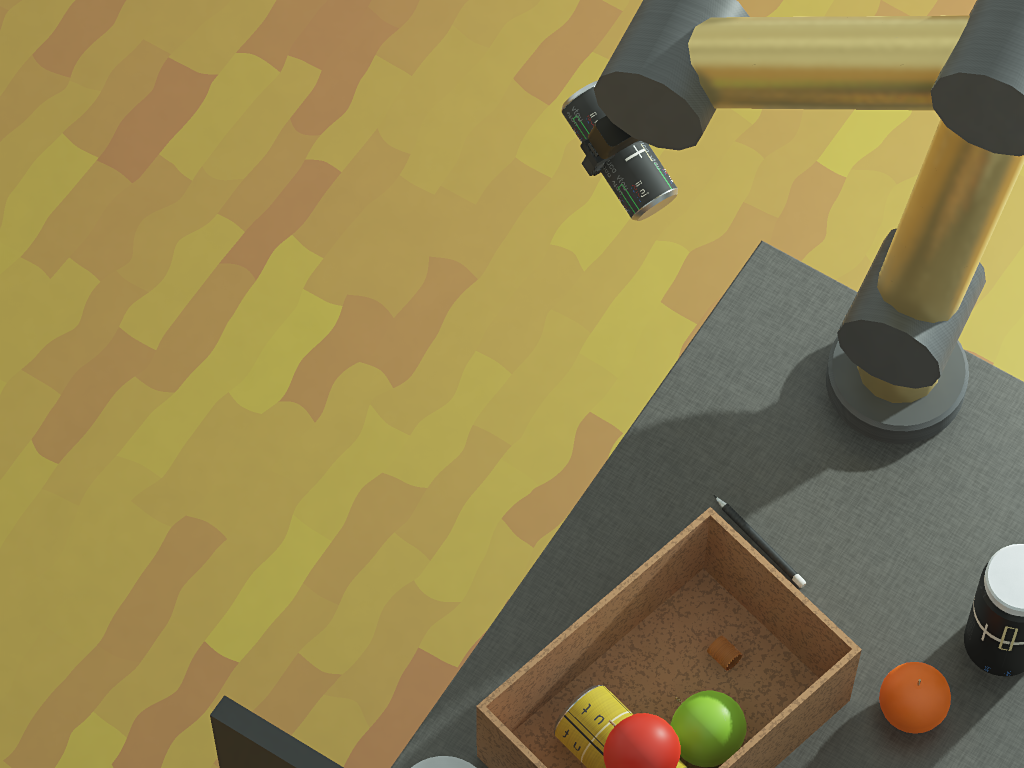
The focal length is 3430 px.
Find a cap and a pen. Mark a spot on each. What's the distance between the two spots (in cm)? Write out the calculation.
Cap: pixel (724, 653), depth ≈ 326.9 cm
Pen: pixel (761, 543), depth ≈ 334.3 cm
Offset in the image plane ≈ 10.9 cm
Depth offset = 334.3 − 326.9 = 7.4 cm
Total distance = √(offset in the image plane² + depth offset²) = √(10.9² + 7.4²) = 13.2 cm
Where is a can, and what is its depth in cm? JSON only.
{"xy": [627, 165], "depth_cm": 327.9}
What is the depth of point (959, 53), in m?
2.864
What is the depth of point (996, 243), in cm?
434.0
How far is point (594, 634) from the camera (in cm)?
322.8
